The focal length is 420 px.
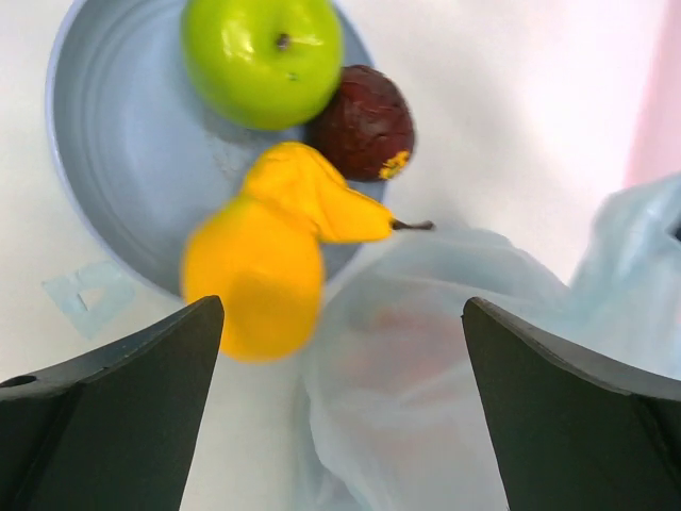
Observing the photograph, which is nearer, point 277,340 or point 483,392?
point 483,392

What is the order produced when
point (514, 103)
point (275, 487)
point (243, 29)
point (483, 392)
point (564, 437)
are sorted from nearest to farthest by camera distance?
1. point (564, 437)
2. point (483, 392)
3. point (243, 29)
4. point (275, 487)
5. point (514, 103)

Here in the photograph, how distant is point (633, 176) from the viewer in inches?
25.07

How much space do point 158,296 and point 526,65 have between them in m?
0.421

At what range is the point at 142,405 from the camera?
0.307 ft

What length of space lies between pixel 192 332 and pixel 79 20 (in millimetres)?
150

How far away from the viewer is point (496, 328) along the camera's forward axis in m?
0.120

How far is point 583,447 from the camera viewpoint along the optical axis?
76 mm

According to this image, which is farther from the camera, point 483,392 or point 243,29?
point 243,29

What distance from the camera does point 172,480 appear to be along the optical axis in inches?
4.32

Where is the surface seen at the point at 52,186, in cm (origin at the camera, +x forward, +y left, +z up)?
(20.2, 13.7, 3.0)

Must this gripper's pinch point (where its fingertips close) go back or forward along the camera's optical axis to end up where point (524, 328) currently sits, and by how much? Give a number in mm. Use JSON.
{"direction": "back", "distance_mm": 38}

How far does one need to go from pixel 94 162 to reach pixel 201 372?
13.1cm

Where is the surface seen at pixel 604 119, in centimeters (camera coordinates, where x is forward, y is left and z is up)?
(57.0, -35.9, 17.6)

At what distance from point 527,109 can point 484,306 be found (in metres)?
0.389

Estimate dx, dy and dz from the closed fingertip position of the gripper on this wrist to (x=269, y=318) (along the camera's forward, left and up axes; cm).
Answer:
(3.9, 3.0, -1.3)

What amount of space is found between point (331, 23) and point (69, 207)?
15.4 cm

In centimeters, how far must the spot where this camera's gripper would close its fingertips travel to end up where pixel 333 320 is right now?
15.6

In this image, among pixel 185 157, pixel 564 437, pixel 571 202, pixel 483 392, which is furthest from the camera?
pixel 571 202

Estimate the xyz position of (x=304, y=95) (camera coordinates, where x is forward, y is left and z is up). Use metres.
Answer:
(0.197, 0.017, 0.072)

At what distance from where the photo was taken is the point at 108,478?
0.081 m

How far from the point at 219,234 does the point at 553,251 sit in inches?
17.93

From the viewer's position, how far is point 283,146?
8.97 inches

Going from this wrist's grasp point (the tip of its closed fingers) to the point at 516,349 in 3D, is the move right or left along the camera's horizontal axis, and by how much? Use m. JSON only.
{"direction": "right", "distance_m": 0.046}

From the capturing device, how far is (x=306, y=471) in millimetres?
314

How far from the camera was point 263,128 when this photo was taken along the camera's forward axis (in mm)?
213

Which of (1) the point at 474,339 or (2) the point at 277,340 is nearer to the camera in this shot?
(1) the point at 474,339
